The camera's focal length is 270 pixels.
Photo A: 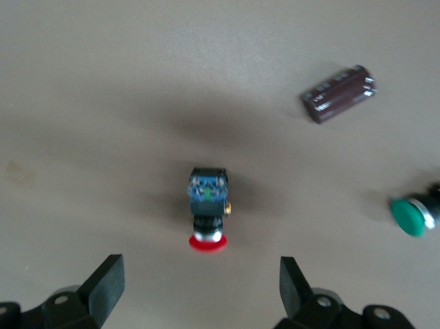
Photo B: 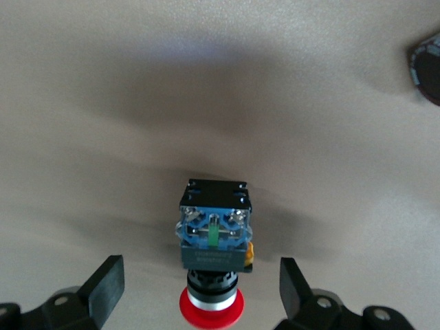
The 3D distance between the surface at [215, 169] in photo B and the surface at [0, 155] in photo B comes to 5 inches.
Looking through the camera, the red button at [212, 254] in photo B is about 5 inches away.
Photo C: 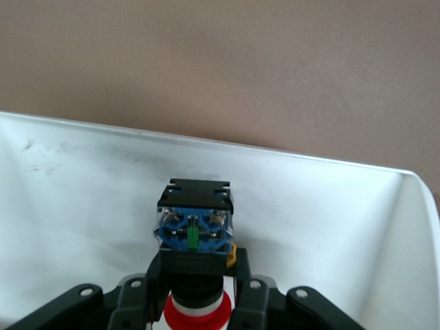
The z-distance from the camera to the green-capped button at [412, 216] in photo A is 10 inches.
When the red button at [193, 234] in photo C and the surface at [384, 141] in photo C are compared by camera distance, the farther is the surface at [384, 141] in photo C.
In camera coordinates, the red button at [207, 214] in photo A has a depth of 10 inches.
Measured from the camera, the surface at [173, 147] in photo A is 10 inches away.
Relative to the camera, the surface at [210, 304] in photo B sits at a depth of 6 inches.
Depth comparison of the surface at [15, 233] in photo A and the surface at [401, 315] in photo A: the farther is the surface at [15, 233] in photo A.
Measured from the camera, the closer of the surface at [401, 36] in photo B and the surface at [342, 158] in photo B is the surface at [401, 36] in photo B.
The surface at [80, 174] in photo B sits 6 inches from the camera.
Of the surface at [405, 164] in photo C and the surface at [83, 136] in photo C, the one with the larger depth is the surface at [405, 164] in photo C.
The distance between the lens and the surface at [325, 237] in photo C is 7 inches.
